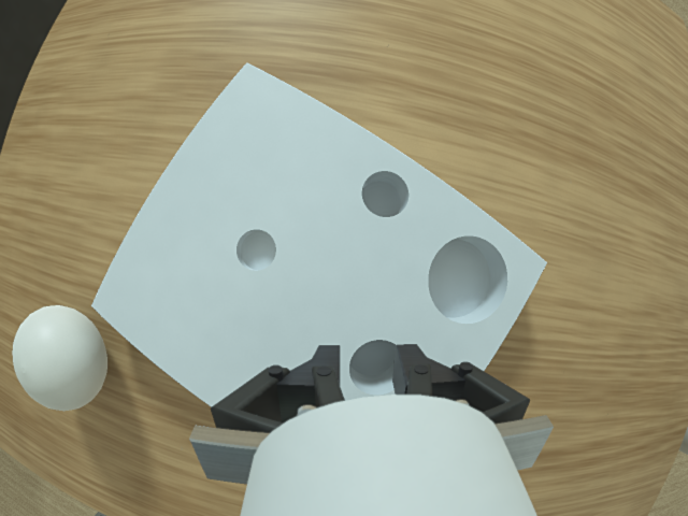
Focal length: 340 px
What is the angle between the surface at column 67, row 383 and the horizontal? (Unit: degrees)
51
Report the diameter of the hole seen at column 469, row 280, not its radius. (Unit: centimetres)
4.5
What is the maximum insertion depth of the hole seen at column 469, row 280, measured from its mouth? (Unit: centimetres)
2.2
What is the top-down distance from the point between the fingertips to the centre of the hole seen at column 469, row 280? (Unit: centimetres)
6.4
